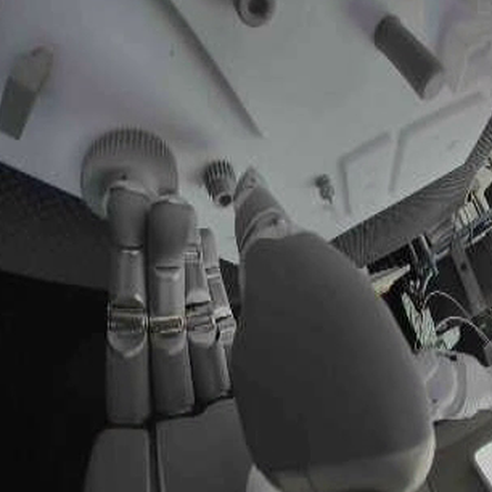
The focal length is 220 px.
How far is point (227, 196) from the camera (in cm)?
14.1
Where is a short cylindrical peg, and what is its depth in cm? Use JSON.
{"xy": [407, 53], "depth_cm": 6.1}
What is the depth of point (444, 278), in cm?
103.9
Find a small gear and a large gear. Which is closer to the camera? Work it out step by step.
Small gear: at (219, 176), depth ≈ 13.5 cm
Large gear: at (131, 164), depth ≈ 9.7 cm
Depths: 9.7 < 13.5
Closer: large gear
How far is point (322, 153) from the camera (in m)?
0.162
